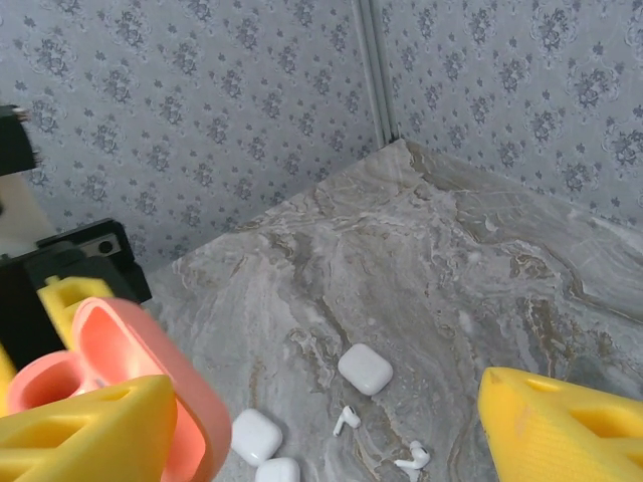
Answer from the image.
1. Suppose the lid at pixel (122,343) and the seated earbud at pixel (349,417) swapped spots. In the image, which side of the seated earbud at pixel (349,417) would the lid at pixel (122,343) then be on: left or right?
right
2. To crop the seated earbud at pixel (349,417) out of the photo while keeping the lid at pixel (122,343), which edge should you trim from: top or bottom?
bottom
3. Taking min over x of the image's centre point and the lid at pixel (122,343), which would be picked, the centre or the object?
the object
